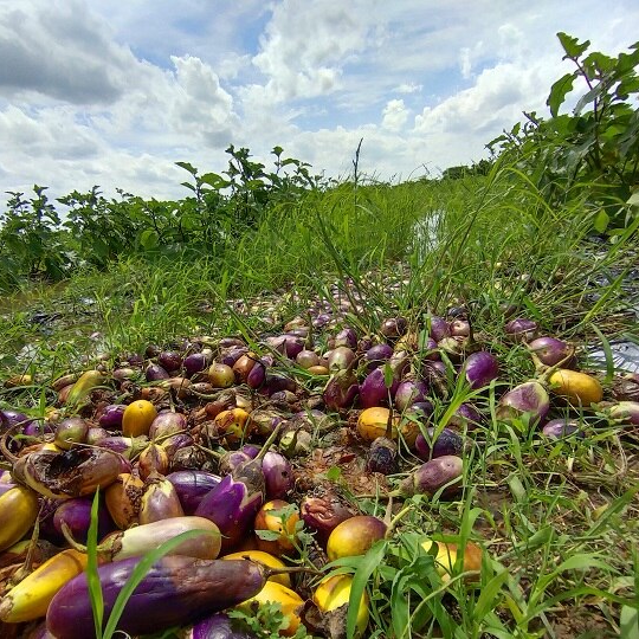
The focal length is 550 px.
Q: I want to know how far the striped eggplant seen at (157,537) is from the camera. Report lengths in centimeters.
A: Approx. 48.1 cm.
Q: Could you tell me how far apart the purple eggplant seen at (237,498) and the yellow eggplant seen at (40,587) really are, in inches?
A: Approx. 7.3 in.
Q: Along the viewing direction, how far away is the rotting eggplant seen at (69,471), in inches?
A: Approx. 21.1 in.
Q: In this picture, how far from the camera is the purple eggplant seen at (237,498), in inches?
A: Approx. 21.6 in.
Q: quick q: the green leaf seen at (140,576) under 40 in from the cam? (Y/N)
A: Y.
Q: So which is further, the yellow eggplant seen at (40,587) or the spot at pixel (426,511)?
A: The spot at pixel (426,511).
